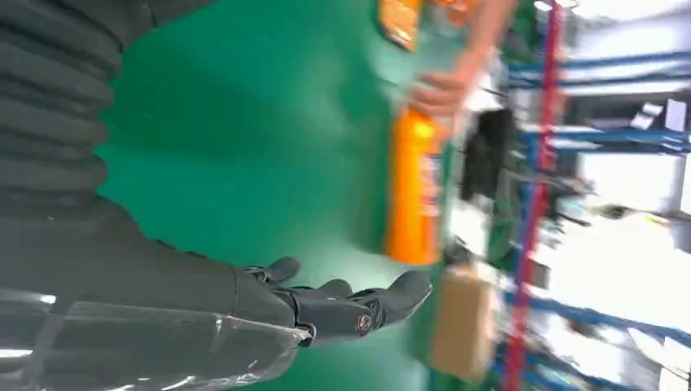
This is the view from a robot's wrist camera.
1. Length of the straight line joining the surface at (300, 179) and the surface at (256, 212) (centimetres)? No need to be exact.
Around 7 centimetres, point to point.
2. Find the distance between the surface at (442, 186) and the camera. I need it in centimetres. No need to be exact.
I'd estimate 81 centimetres.
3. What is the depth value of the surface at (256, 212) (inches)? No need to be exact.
The surface at (256, 212) sits about 13 inches away.
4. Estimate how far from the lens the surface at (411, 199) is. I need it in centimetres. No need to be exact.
I'd say 56 centimetres.
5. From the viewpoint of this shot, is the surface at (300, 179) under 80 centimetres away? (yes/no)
yes
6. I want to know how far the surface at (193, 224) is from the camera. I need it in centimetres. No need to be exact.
Close to 28 centimetres.
